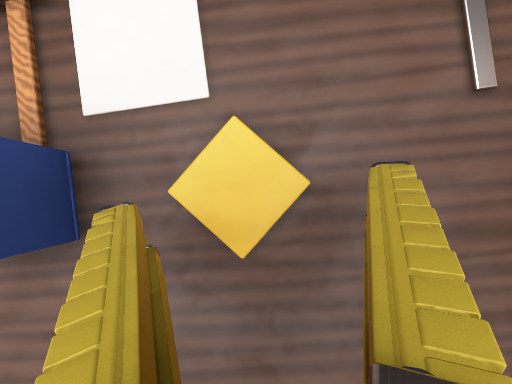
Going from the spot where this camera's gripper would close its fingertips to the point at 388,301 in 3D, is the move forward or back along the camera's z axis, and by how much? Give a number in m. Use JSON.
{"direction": "back", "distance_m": 0.081}

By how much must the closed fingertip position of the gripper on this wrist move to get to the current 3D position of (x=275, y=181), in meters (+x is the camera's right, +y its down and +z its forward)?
(0.014, -0.021, 0.039)

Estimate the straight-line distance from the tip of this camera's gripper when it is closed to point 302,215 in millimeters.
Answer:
58

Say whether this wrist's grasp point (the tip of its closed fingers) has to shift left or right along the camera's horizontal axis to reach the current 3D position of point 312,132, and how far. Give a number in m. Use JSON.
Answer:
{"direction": "right", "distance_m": 0.043}

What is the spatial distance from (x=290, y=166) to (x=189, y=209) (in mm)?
81

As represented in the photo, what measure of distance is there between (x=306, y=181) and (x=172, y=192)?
9.9 centimetres

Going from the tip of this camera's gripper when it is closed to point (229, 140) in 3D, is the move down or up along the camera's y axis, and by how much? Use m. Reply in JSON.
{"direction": "up", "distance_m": 0.051}

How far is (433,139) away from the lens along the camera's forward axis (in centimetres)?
18.8

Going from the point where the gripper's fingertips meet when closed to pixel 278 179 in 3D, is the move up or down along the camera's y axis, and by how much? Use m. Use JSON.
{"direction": "up", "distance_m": 0.022}

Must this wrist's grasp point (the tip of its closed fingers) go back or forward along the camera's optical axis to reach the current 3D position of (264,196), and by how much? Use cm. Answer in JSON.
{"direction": "forward", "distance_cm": 3.9}

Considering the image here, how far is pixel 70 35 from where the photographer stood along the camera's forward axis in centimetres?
20.1

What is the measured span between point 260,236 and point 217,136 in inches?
3.14

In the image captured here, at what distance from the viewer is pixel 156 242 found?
0.20 meters

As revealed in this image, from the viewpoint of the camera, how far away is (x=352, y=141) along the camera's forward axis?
191 mm

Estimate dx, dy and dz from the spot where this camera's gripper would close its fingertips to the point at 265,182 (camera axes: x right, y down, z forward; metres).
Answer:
(0.007, -0.020, 0.039)

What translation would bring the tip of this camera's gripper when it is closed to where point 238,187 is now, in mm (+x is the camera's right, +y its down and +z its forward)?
(-13, -16, 40)

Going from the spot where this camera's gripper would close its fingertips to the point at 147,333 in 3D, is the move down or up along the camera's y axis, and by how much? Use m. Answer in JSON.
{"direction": "down", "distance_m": 0.029}

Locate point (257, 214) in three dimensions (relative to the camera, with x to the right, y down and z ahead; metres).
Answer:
(0.001, 0.016, 0.186)

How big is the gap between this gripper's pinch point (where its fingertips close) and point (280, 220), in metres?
0.05

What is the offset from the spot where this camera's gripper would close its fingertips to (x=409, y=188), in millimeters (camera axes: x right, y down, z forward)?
(63, -14, -42)
